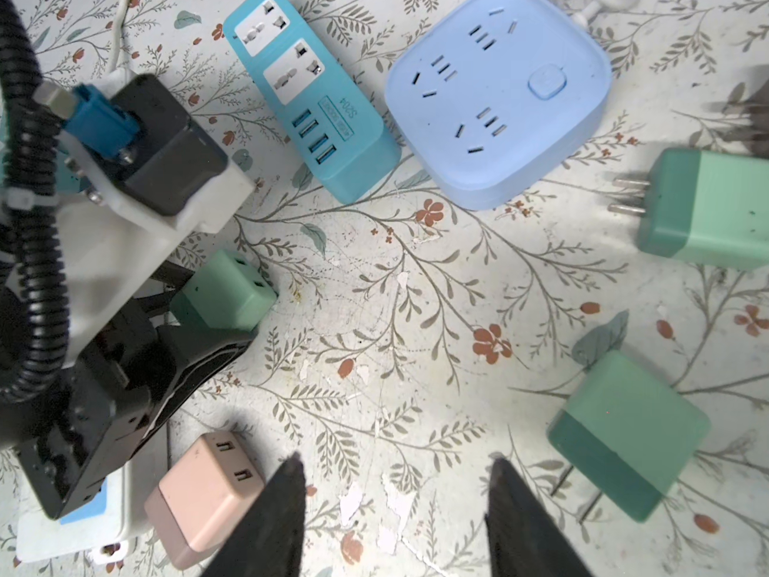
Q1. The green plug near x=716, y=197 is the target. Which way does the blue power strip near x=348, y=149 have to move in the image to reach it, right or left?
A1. right

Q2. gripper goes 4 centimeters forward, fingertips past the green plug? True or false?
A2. false

